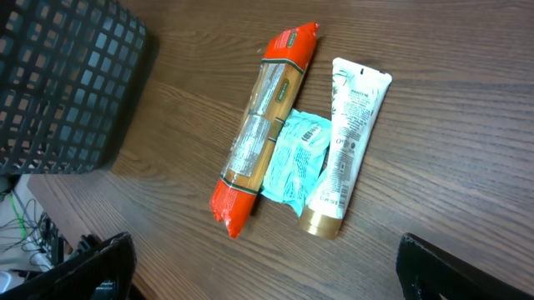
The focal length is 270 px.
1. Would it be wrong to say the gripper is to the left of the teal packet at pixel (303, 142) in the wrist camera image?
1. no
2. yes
1
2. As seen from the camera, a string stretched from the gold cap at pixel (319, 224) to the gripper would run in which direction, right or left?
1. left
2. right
1
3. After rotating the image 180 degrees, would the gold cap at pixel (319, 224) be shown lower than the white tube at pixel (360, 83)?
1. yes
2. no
2
